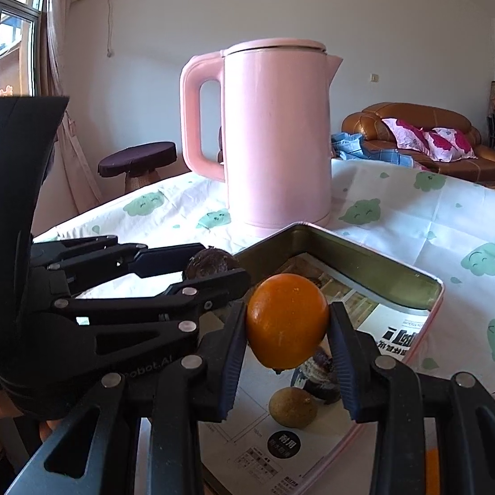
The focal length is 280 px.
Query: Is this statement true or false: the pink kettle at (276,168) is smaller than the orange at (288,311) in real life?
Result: false
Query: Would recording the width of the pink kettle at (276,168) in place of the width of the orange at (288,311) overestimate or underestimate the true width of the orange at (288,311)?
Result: overestimate
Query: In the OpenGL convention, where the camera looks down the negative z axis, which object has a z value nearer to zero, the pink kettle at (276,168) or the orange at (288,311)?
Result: the orange
